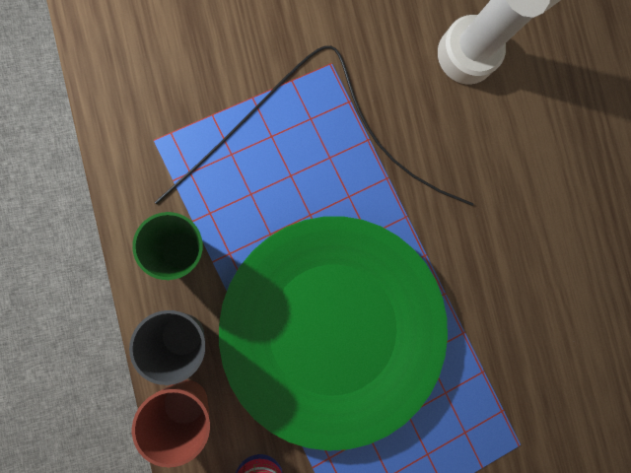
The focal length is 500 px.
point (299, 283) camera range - 0.59 m.
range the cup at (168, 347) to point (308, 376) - 0.16 m.
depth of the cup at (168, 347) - 0.57 m.
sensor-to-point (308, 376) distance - 0.58 m.
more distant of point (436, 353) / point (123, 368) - Point (123, 368).
